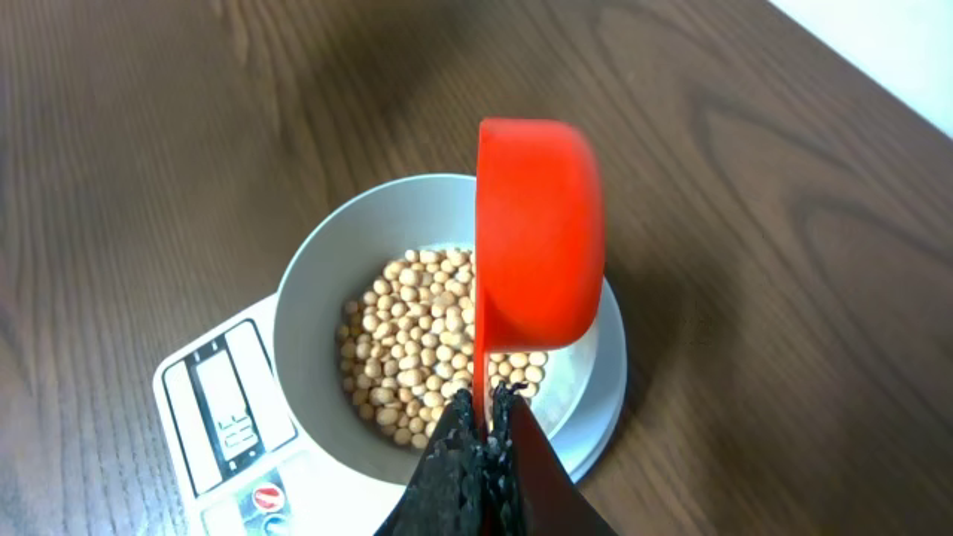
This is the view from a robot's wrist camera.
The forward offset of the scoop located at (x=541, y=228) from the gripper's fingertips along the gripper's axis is 28 mm.
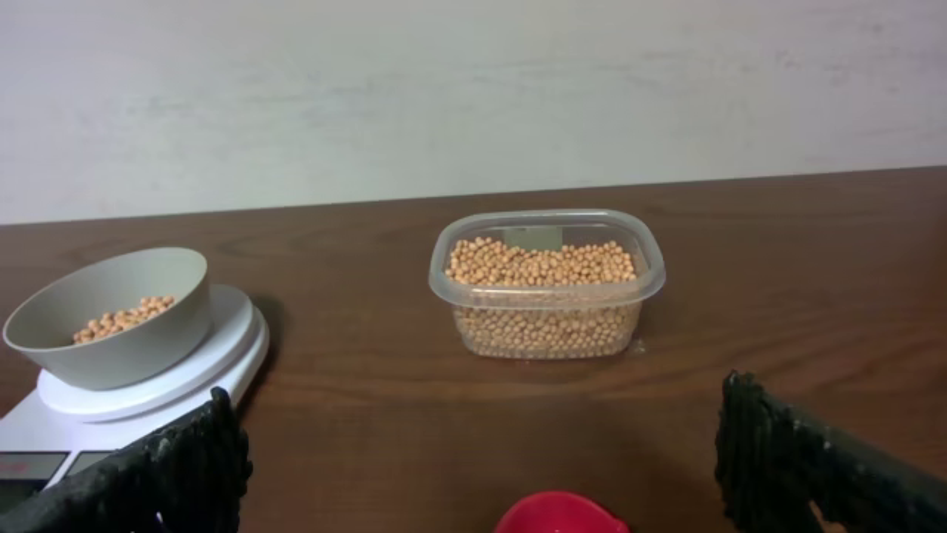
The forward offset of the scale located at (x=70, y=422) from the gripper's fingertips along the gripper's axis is 164 mm.
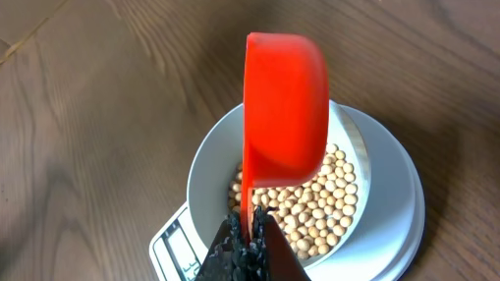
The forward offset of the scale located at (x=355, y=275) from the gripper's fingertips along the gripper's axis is 67 mm.
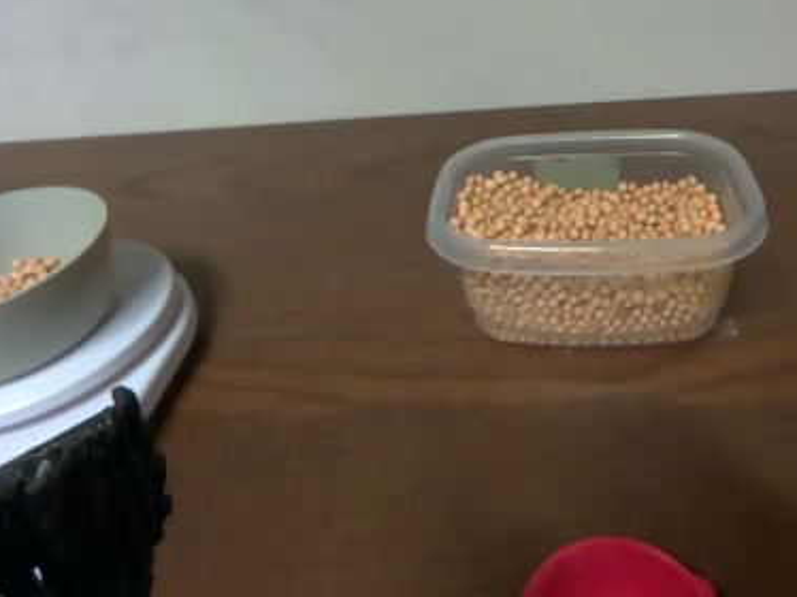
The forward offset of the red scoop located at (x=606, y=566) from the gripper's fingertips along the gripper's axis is 80 mm.
